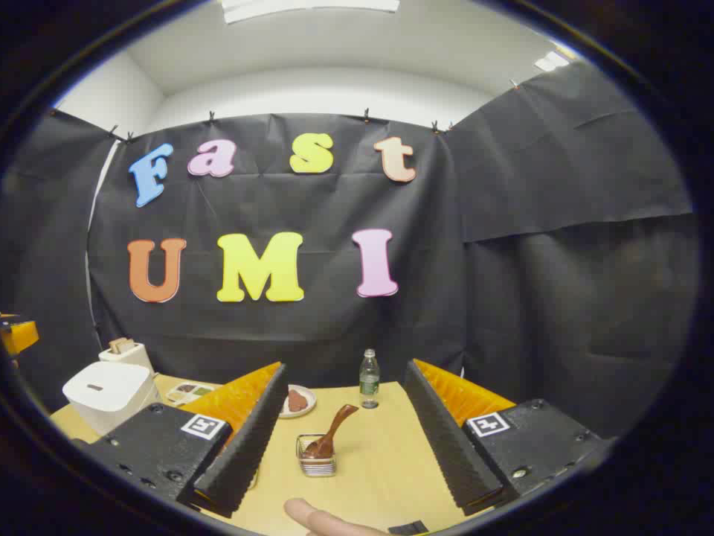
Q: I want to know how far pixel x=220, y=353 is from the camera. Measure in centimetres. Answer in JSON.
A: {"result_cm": 80.4}
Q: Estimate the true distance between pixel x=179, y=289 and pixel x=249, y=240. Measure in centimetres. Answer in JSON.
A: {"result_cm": 38.6}
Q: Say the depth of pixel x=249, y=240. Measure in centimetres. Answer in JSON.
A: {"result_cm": 89.5}
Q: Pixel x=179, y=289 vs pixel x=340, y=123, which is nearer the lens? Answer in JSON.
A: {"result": "pixel x=179, y=289"}
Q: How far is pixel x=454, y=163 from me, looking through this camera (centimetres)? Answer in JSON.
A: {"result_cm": 109.9}
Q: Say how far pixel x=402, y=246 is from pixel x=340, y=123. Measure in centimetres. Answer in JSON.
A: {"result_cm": 78.5}
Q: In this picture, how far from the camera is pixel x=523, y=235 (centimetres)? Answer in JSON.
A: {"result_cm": 74.1}
